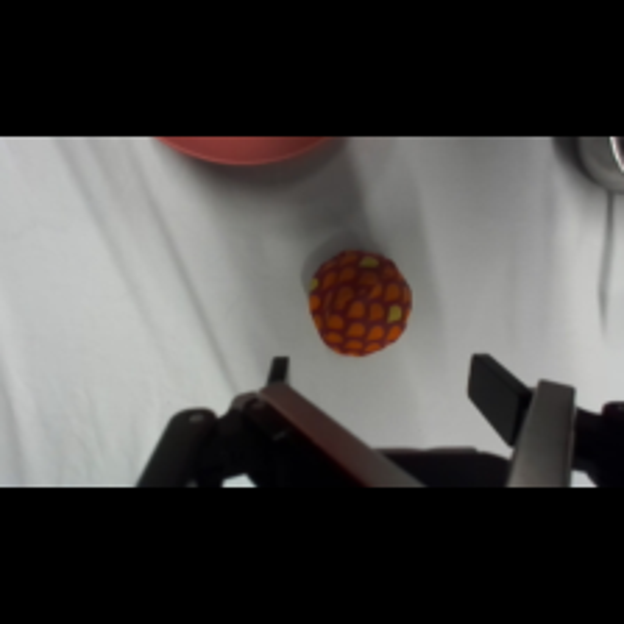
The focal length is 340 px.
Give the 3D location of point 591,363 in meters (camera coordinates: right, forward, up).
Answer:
(0.235, 0.284, -0.040)

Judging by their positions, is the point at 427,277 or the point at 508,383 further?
the point at 427,277

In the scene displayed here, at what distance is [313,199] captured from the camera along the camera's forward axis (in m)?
0.25

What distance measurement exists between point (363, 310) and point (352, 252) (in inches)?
1.72

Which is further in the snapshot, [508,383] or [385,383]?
[385,383]

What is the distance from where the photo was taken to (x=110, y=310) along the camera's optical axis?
0.895 feet

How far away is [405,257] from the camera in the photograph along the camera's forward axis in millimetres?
259

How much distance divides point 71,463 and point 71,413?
0.185 ft

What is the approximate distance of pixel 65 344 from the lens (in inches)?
11.10

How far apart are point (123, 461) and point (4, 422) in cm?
11.0

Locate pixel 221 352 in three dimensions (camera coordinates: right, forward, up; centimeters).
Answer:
(-7.7, 28.4, -3.1)

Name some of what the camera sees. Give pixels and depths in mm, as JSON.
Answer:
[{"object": "red ball", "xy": [360, 302], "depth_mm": 216}]

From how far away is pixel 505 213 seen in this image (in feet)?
0.81

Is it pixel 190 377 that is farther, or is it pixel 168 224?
pixel 190 377

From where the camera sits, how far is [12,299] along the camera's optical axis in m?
0.27

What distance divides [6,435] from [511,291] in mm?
458

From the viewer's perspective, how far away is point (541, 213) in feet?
0.81

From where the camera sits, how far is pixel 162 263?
0.858 ft
